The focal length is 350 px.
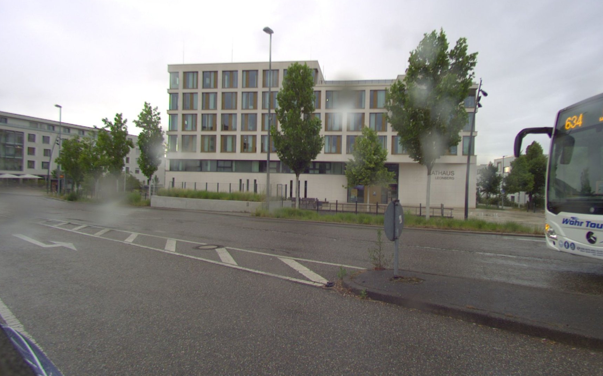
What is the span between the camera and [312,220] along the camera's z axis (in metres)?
15.9

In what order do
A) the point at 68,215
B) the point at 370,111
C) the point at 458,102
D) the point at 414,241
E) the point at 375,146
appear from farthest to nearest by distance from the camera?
the point at 370,111 > the point at 375,146 > the point at 68,215 > the point at 458,102 > the point at 414,241

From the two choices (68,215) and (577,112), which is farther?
(68,215)

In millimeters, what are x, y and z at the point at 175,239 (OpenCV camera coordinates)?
(-3741, 1492, 10450)

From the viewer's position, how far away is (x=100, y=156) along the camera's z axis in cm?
3276

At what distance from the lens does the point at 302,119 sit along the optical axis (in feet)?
61.5

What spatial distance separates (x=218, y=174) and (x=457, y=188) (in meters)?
35.5

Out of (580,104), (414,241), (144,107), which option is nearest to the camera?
(580,104)

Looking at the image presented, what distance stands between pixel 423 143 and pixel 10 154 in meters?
96.7

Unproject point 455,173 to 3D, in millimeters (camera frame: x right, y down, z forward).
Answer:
(21823, -2079, 48878)

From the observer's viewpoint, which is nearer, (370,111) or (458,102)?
(458,102)

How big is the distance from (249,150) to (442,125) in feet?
139

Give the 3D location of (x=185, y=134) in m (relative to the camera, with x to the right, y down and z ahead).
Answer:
(-18.18, -8.28, 55.06)

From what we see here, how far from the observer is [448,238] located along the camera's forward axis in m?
10.3

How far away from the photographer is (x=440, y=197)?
49.6 metres

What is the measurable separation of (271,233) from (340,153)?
41.0m

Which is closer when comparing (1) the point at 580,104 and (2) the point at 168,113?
(1) the point at 580,104

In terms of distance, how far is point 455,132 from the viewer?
45.6 feet

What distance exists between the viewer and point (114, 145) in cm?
2883

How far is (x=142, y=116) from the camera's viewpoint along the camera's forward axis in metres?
25.6

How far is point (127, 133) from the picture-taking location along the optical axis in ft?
96.9

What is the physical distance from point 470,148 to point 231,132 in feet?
131

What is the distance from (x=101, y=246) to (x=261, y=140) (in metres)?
45.1
